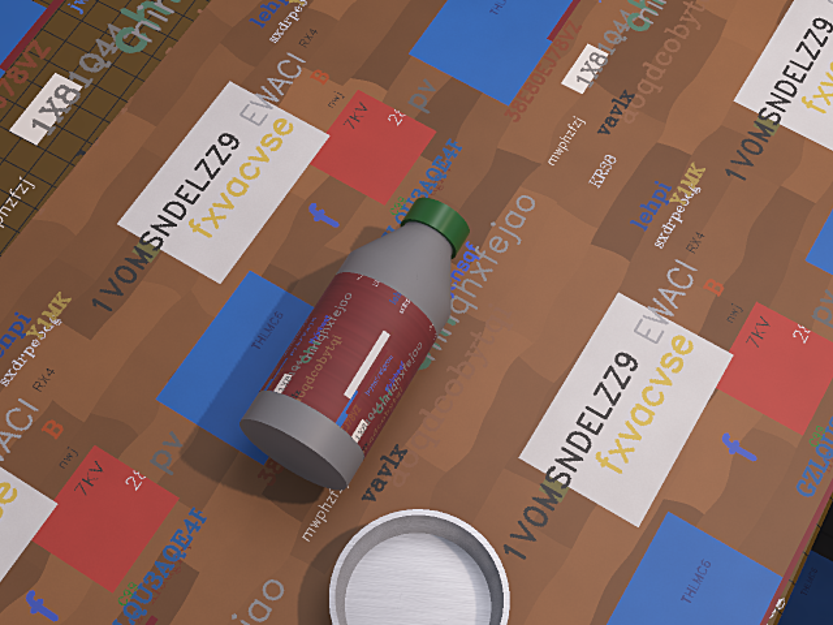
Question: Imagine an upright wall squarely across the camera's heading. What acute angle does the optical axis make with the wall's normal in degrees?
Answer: 66

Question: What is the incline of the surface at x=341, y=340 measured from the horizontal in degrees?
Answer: 7

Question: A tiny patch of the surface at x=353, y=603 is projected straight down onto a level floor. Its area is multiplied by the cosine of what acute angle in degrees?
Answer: 0

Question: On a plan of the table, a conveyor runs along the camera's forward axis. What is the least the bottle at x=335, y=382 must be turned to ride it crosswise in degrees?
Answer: 61

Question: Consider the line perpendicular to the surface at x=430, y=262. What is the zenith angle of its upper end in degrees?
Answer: 39

